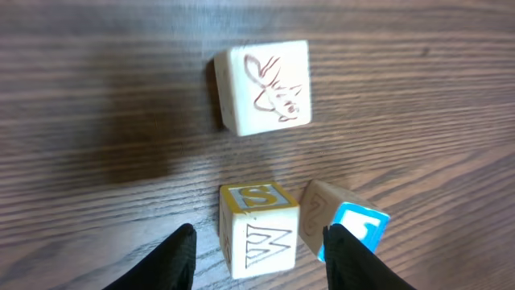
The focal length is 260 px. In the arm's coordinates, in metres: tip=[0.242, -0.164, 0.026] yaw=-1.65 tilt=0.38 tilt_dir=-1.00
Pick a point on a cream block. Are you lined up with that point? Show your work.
Cream block: at (257, 229)
Going straight down, the gripper lands at: (251, 229)
Gap right in the picture ≈ 0.003 m
Gap up in the picture ≈ -0.001 m
Picture right, in the arm's axes = (cos(yaw), sin(yaw)) = (cos(-1.65), sin(-1.65)) = (-0.079, -0.997)
Picture up, in the arm's axes = (-sin(yaw), cos(yaw)) = (0.997, -0.079)
Move = gap right · picture right + gap up · picture up = 0.003 · (-0.079, -0.997) + (-0.001) · (0.997, -0.079) = (-0.001, -0.003) m
Goal = tip + move = (0.242, -0.164) + (-0.001, -0.003) = (0.241, -0.167) m
Distance to move = √((-0.001)² + (-0.003)²) = 0.003 m
Lined up (within 0.02 m)? 0.003 < 0.02, so yes
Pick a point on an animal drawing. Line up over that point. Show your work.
Animal drawing: at (264, 87)
Going straight down, the gripper lands at: (251, 229)
Gap right in the picture ≈ 0.006 m
Gap up in the picture ≈ 0.054 m
Picture right, in the arm's axes = (cos(yaw), sin(yaw)) = (cos(-1.65), sin(-1.65)) = (-0.079, -0.997)
Picture up, in the arm's axes = (-sin(yaw), cos(yaw)) = (0.997, -0.079)
Move = gap right · picture right + gap up · picture up = 0.006 · (-0.079, -0.997) + 0.054 · (0.997, -0.079) = (0.053, -0.010) m
Goal = tip + move = (0.242, -0.164) + (0.053, -0.010) = (0.295, -0.174) m
Distance to move = √(0.053² + (-0.010)²) = 0.054 m
Lined up before moving (within 0.02 m)? 0.054 ≥ 0.02, so no
